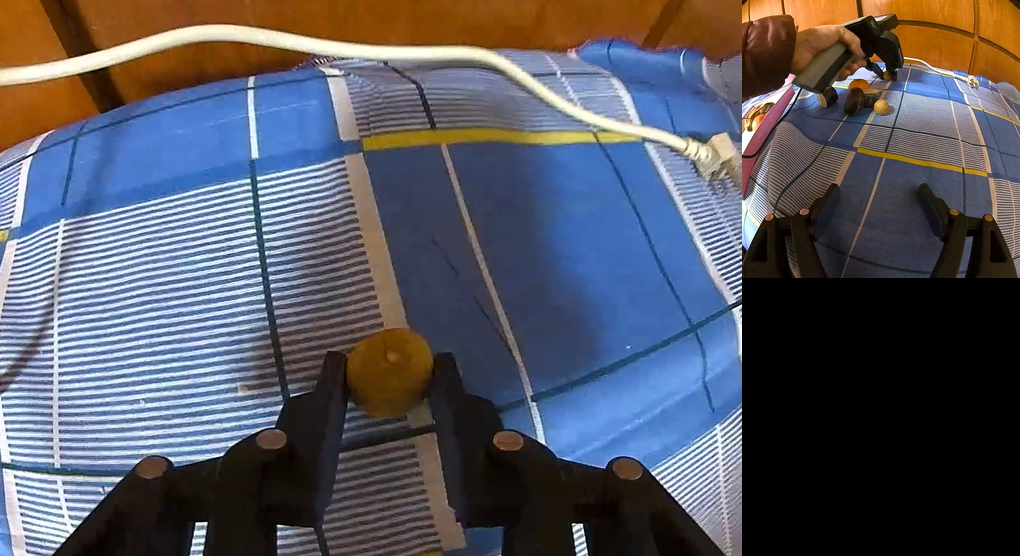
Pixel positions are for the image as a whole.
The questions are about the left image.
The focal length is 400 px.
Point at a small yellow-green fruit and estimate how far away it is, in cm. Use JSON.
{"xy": [390, 373], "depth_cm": 10.8}
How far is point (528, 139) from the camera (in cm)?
16.9
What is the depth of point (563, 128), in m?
0.18
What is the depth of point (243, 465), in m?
0.07
